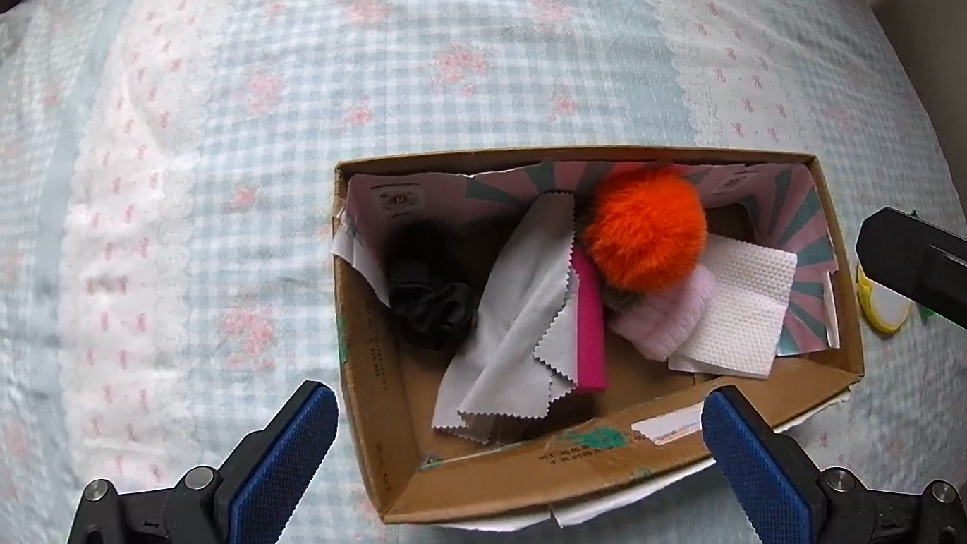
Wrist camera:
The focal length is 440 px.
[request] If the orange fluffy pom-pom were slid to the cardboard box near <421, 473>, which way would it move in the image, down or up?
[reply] down
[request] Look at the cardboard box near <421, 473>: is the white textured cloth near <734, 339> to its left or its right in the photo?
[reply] right
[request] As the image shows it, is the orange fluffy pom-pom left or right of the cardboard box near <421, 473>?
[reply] right
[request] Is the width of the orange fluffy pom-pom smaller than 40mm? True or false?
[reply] false
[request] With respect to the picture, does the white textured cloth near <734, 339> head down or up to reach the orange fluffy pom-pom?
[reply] up
